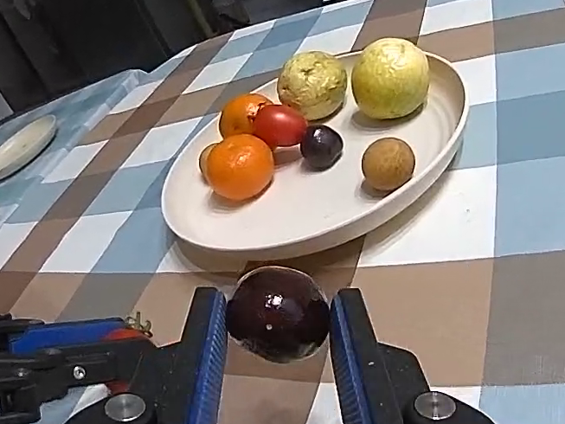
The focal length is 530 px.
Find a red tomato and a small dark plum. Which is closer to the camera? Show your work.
Red tomato: at (282, 127), depth ≈ 32.5 cm
Small dark plum: at (277, 311), depth ≈ 12.1 cm
Compare the depths: 12.1 < 32.5
Answer: small dark plum
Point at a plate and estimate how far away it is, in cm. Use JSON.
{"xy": [305, 213], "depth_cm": 29.6}
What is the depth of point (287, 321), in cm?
12.1
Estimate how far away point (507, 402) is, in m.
0.16
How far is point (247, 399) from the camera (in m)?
0.21
